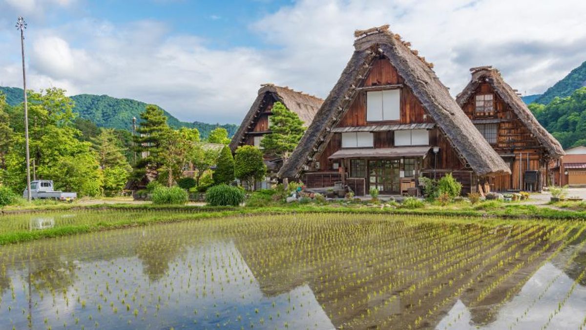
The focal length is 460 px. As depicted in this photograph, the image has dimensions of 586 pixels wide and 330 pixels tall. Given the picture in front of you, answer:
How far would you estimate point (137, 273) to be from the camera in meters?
7.88

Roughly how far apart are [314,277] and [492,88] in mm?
23651

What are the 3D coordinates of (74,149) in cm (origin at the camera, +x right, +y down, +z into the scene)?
(-1420, -98, 2962)

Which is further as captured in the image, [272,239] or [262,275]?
[272,239]

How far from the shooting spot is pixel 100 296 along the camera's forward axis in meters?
6.50

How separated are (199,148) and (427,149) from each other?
49.1 feet

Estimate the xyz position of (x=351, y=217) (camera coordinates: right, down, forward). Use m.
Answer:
(2.00, 1.81, 15.66)

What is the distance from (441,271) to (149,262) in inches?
210

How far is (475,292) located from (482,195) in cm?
1509

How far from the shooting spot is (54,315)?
5660 mm

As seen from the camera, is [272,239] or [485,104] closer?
[272,239]

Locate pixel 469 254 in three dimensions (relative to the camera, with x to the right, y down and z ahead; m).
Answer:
(3.38, 1.71, 8.73)

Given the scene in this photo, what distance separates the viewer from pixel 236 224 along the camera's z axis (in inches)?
573

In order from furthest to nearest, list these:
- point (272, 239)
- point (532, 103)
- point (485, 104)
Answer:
1. point (532, 103)
2. point (485, 104)
3. point (272, 239)

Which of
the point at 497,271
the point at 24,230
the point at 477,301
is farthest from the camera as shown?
the point at 24,230

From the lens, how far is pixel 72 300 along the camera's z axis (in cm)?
629

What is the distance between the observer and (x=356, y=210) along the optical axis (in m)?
16.9

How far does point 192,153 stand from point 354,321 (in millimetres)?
24795

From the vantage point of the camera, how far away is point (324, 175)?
2247 centimetres

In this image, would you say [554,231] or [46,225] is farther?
[46,225]

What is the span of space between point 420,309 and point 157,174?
1092 inches

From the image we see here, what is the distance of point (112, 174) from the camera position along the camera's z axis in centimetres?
3244

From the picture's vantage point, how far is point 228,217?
1652 cm
